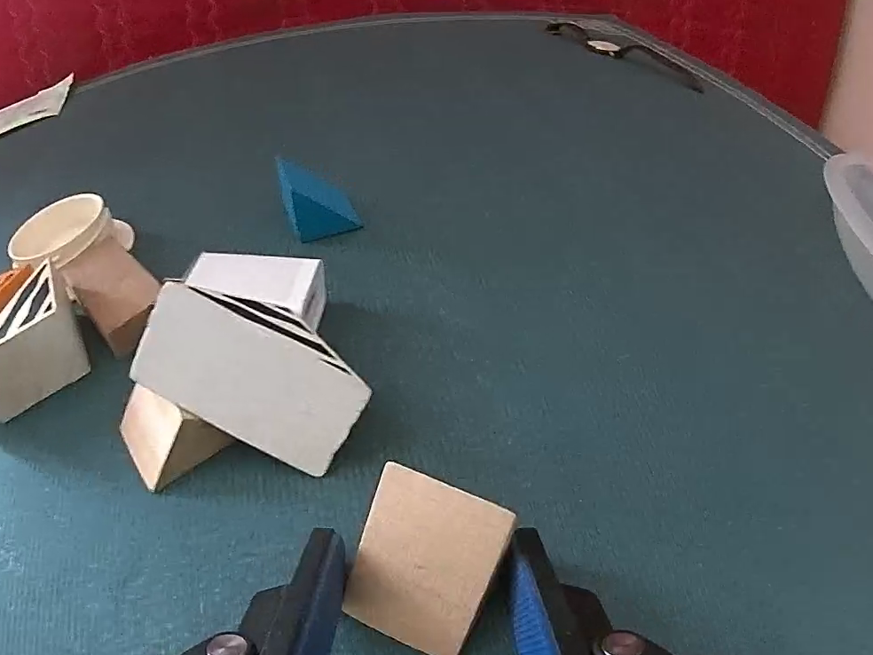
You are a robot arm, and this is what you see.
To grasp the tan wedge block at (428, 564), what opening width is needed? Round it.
3 cm

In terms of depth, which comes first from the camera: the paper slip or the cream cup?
The cream cup

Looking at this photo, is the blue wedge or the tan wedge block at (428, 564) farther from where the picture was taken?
The blue wedge

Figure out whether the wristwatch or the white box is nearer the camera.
The white box

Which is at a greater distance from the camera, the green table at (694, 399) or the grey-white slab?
The green table

